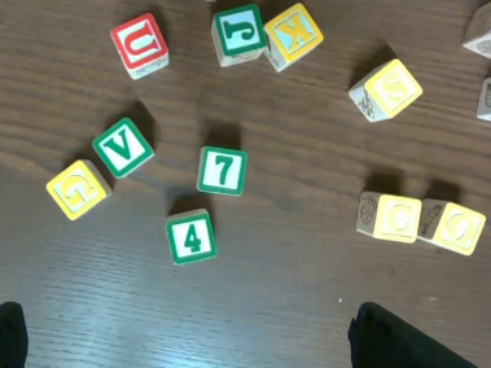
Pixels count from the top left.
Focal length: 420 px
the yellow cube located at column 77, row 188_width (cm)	3.3
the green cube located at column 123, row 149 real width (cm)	3.1
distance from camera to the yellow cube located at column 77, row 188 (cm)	27.9
